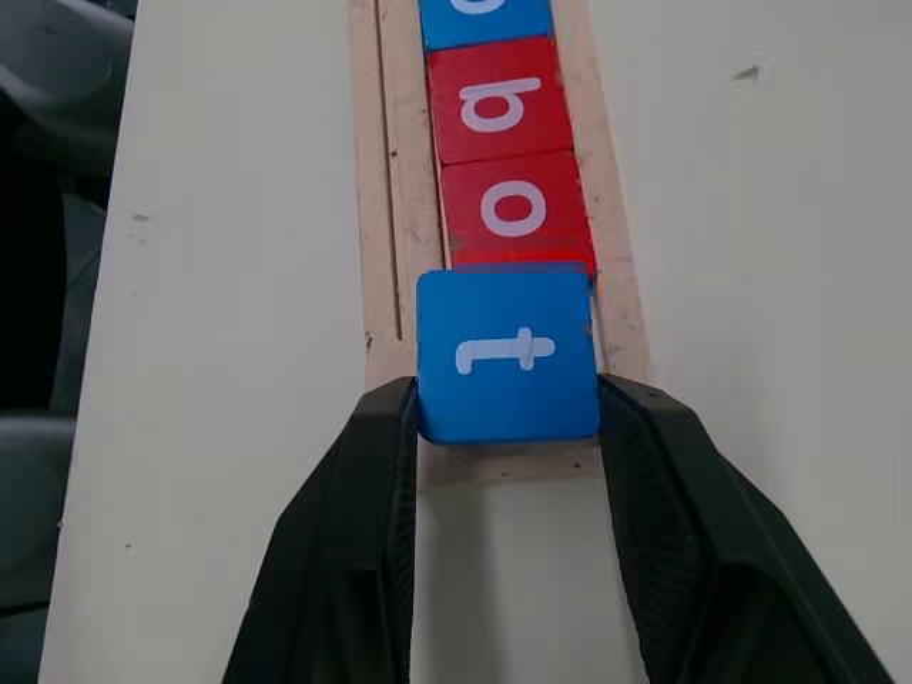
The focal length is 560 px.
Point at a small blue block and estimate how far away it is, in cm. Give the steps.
Location: (505, 338)
Opposite edges: (419, 356), (593, 356)
Size in pixels = 593 - 419 = 174 px
Actual size: about 3.0 cm
Distance = focal length * actual size / size in pixels = 560 * 3.0 / 174 = 9.7 cm
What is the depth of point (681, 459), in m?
0.069
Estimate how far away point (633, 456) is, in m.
0.080
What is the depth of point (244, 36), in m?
0.158
